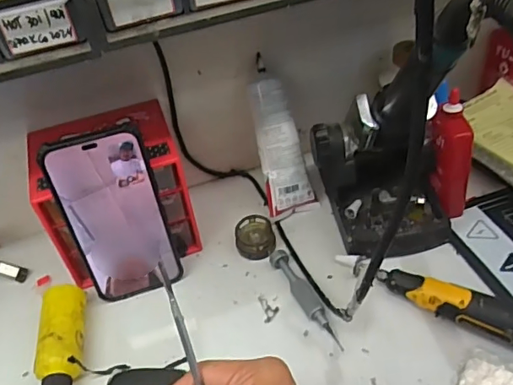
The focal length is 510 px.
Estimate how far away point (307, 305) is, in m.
0.44
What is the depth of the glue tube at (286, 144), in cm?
51.5
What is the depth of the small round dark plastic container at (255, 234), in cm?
50.3
